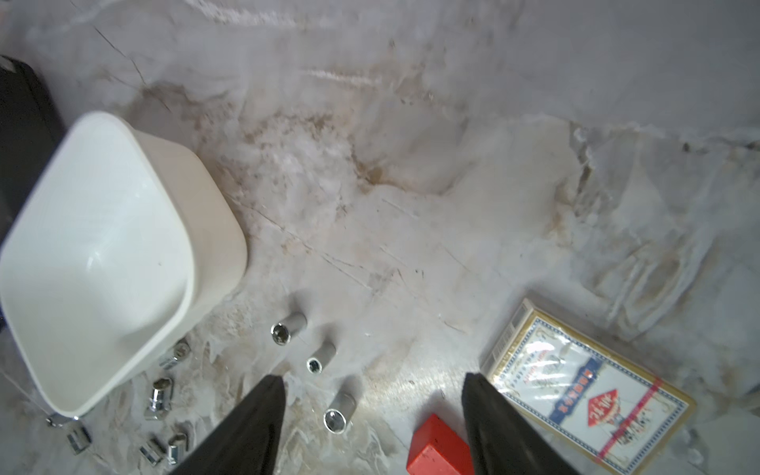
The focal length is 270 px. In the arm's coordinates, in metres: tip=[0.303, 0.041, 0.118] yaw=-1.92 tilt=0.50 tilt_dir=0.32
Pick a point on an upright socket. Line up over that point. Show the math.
Upright socket: pixel (339, 411)
Spot straight below the gripper: (423, 298)
Offset right in the image ≈ -0.059 m
Offset up in the image ≈ -0.083 m
Image right, in the arm's axes = (cos(yaw), sin(yaw)) = (cos(-1.92), sin(-1.92)) = (-0.342, -0.940)
Image up, in the arm's axes = (-sin(yaw), cos(yaw)) = (0.940, -0.342)
Move = offset right · image right + offset up · image up = -0.059 · (-0.342, -0.940) + (-0.083) · (0.940, -0.342) = (-0.058, 0.084) m
Goal = tip + move = (0.303, 0.041) + (-0.058, 0.084) = (0.245, 0.125) m
Distance to move = √((-0.058)² + 0.084²) = 0.102 m
Lined up before the move (within 0.02 m)? 0.102 ≥ 0.02, so no
